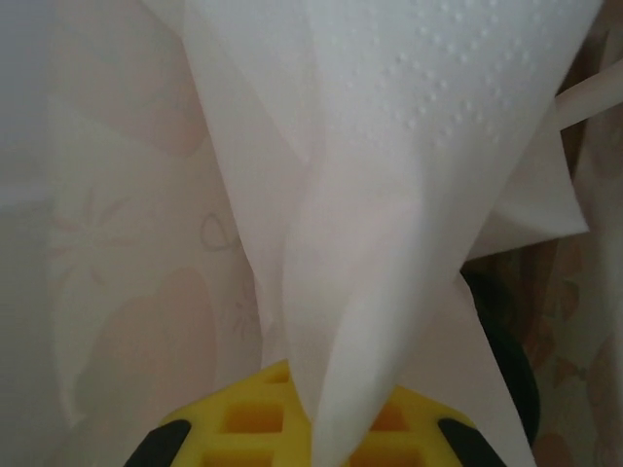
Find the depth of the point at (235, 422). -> approximately 68 millimeters
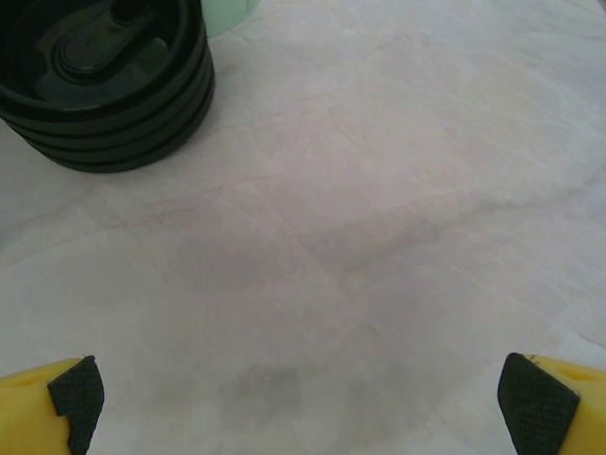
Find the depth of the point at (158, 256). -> approximately 170 millimeters
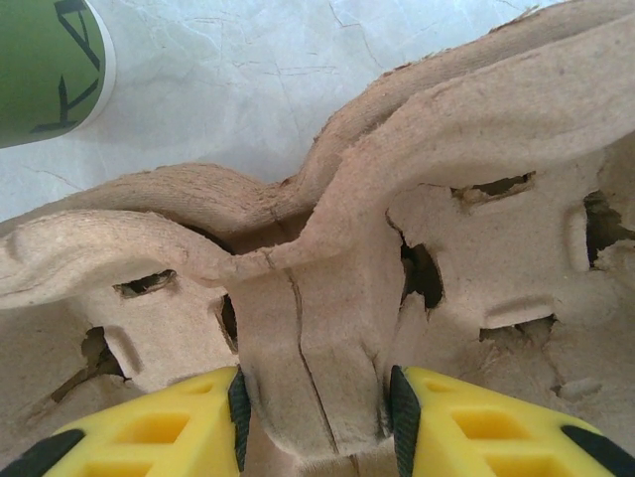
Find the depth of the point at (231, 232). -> approximately 82 millimeters
